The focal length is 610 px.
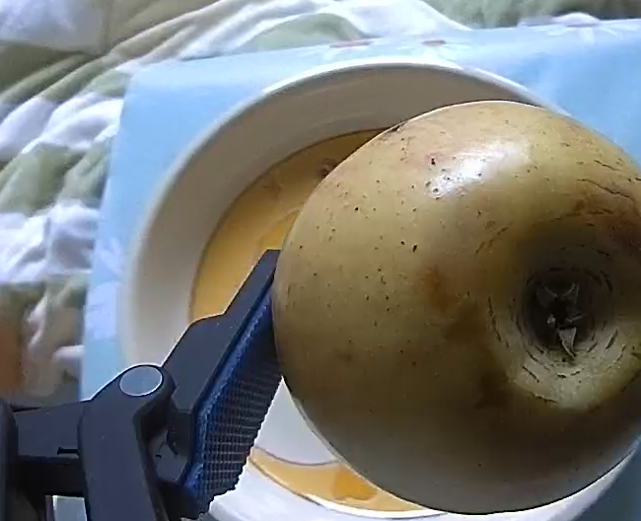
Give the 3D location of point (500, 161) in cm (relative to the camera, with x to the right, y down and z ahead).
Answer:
(2.4, -1.3, 7.8)

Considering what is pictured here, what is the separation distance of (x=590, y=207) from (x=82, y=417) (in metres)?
0.077

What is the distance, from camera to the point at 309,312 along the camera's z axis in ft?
0.283

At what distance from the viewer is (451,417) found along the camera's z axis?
0.075 metres

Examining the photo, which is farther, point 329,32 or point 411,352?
point 329,32

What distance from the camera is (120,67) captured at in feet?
1.926

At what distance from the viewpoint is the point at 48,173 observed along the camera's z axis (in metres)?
0.539

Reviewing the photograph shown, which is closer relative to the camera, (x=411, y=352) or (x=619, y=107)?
(x=411, y=352)

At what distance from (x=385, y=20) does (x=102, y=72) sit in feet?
1.004

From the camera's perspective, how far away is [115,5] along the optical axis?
0.584 meters

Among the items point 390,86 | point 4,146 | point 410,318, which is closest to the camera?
point 410,318

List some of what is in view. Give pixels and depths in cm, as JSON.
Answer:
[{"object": "glossy bowl", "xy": [173, 211], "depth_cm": 24.5}]

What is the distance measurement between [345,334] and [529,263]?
0.026 m

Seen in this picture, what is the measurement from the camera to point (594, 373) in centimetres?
7.6

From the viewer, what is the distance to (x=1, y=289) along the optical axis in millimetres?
503

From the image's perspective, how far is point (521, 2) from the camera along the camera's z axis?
45.0cm

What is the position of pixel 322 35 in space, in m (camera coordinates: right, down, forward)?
(-0.002, -0.186, 0.484)
